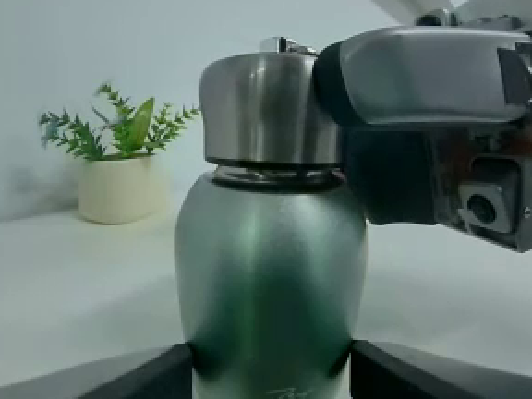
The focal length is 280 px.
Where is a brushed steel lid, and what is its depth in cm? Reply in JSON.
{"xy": [263, 115], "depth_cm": 6.9}
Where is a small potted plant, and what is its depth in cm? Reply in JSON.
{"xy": [119, 187], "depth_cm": 32.0}
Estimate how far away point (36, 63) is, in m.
0.296
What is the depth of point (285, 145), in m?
0.071
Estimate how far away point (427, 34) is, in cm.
6.1
